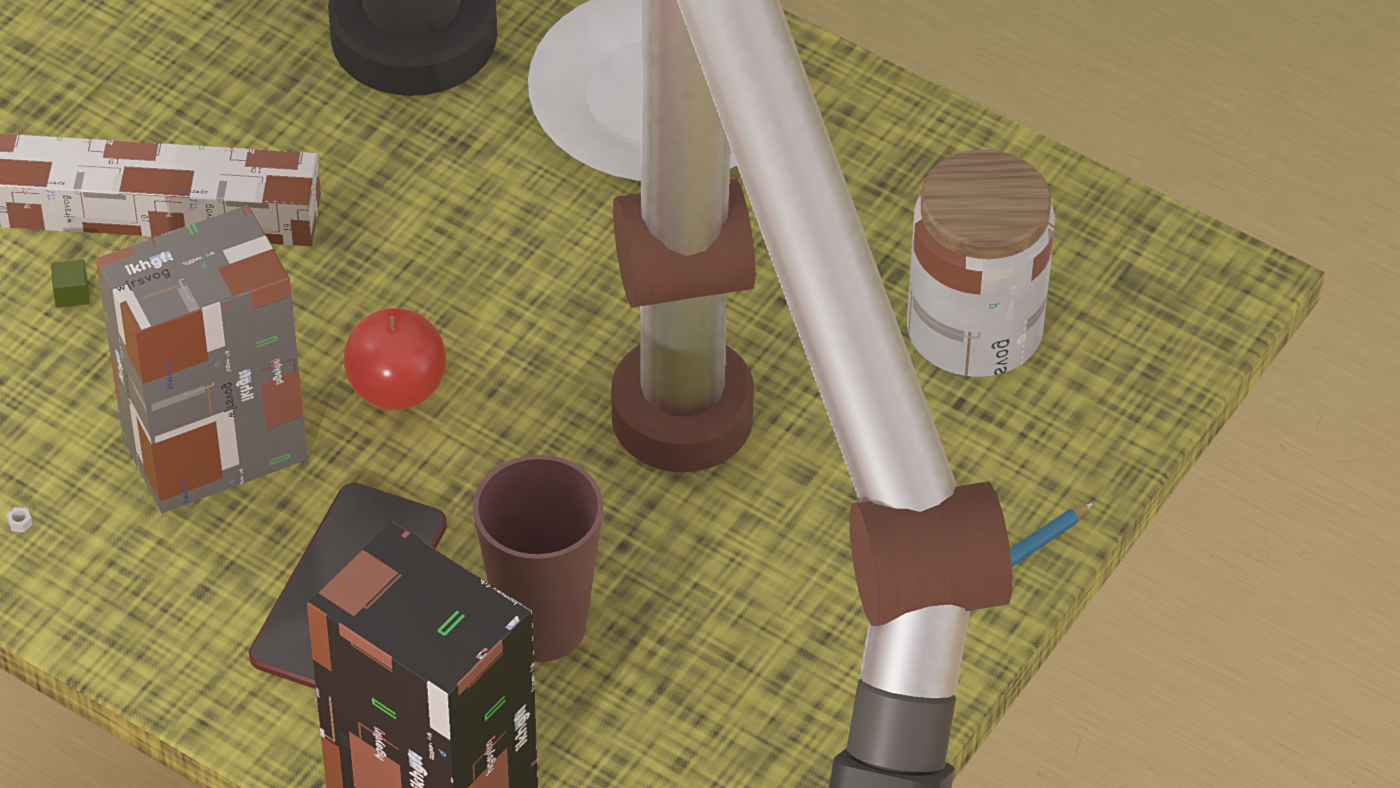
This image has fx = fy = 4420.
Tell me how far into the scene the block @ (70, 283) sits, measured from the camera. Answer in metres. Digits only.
2.71
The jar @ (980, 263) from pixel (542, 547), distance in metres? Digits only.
0.31
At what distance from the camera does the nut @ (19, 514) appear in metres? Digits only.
2.62
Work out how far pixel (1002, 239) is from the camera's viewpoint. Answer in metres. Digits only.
2.60
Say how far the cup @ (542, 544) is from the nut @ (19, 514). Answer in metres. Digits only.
0.32
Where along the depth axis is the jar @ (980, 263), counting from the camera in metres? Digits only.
2.61
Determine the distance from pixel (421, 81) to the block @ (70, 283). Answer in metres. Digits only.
0.27
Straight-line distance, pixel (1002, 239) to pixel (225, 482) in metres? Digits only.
0.48
